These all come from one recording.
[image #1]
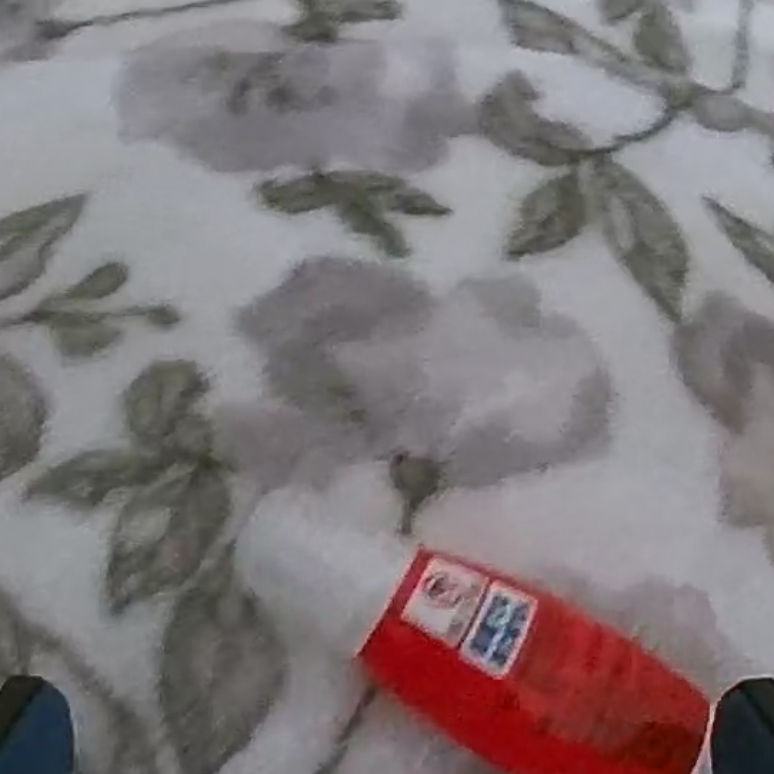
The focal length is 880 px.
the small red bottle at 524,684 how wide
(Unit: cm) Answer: about 2.4 cm
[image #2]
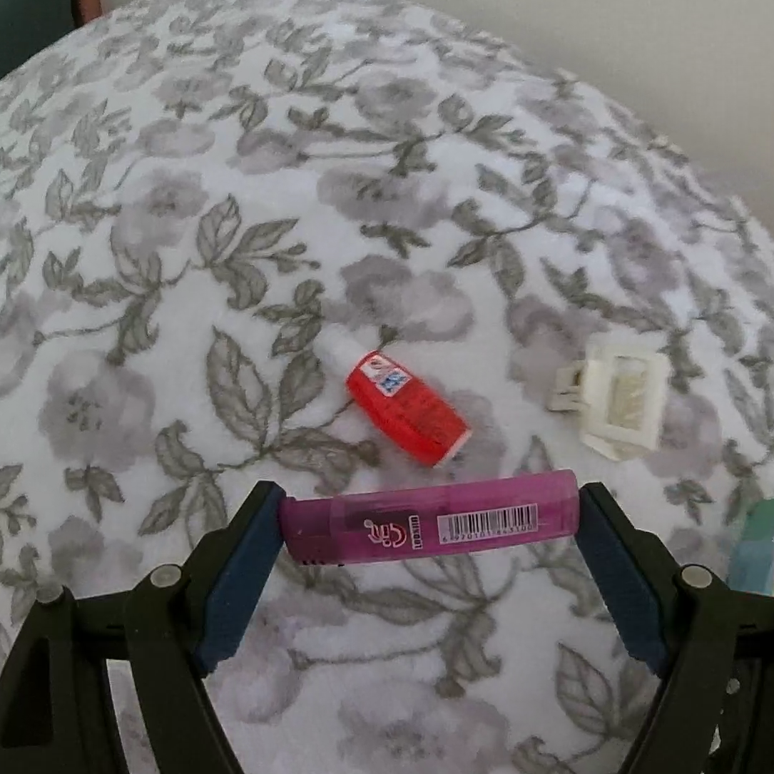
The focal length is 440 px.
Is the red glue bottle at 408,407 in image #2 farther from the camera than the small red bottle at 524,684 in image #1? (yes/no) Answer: yes
